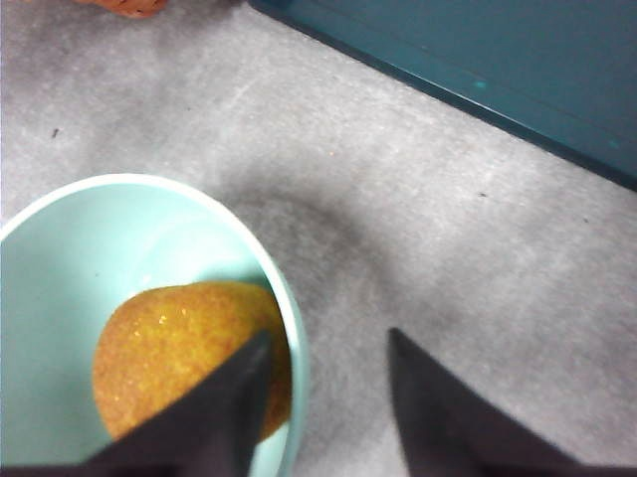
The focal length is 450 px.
Given the spot at pixel <532, 369> and the yellowish fruit at pixel <179, 349>, return the one closer to the camera. Answer in a sentence. The yellowish fruit at pixel <179, 349> is nearer the lens.
Tell me if the spot at pixel <146, 273> is farther away than the spot at pixel <11, 274>. Yes
Under 90 mm from the camera, the desk at pixel <477, 248>? No
the spot at pixel <248, 22> or the spot at pixel <521, 183> nearer to camera
Tell me briefly. Closer: the spot at pixel <521, 183>
Tell me the distance from the camera to the spot at pixel <619, 427>. A rough figure will do. Tell me briefly. 140 mm from the camera.
